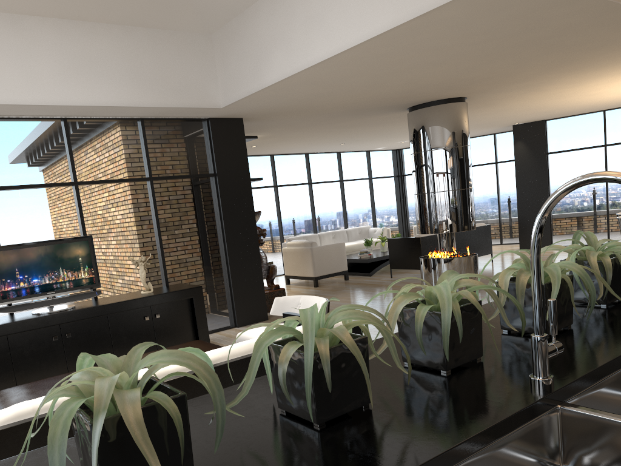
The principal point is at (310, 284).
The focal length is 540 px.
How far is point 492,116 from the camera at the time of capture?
9871mm

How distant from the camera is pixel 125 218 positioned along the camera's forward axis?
6311 mm

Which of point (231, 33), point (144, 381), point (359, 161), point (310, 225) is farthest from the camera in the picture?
point (359, 161)

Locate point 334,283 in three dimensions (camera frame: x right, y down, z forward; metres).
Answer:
(0.45, -0.01, 10.15)

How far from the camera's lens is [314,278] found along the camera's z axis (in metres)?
9.91

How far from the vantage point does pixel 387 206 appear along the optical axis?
47.0 ft

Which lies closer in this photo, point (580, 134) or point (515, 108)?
point (515, 108)

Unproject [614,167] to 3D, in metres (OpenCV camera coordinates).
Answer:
(6.19, -2.39, 10.91)

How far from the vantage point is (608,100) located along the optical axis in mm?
9441

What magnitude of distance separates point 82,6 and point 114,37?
0.43 metres

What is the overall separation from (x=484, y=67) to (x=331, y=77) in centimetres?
168

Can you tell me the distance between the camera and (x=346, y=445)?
0.93 metres

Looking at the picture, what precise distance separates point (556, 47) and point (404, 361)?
5.05 metres

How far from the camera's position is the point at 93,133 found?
605 cm

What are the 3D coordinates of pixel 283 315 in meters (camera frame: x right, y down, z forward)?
(-0.20, 0.22, 3.88)

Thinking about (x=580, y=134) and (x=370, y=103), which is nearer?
(x=370, y=103)

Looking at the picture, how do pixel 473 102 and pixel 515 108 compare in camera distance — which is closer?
pixel 473 102

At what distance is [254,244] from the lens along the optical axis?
7.25m

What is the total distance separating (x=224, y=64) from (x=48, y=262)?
2883 mm

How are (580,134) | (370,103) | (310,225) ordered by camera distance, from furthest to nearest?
(310,225)
(580,134)
(370,103)

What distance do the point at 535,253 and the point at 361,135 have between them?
31.9ft

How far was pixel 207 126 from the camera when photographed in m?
6.82

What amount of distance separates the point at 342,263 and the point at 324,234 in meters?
2.54
